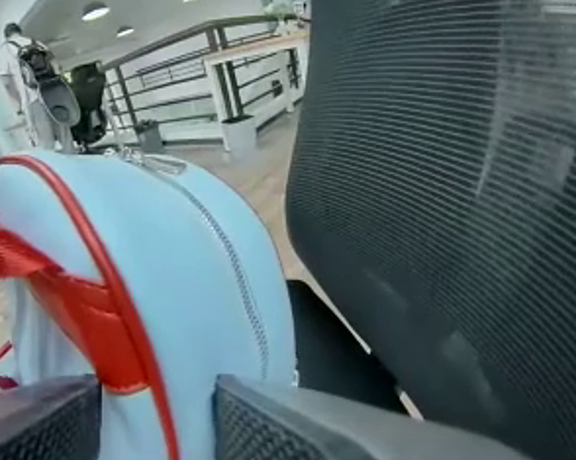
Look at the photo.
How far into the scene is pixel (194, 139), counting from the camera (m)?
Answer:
2.692
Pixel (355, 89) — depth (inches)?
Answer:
9.9
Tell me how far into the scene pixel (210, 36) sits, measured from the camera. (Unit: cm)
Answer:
212.4
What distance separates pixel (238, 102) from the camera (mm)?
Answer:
2454
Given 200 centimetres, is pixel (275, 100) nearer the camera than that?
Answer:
No.
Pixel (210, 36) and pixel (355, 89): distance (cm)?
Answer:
244.4
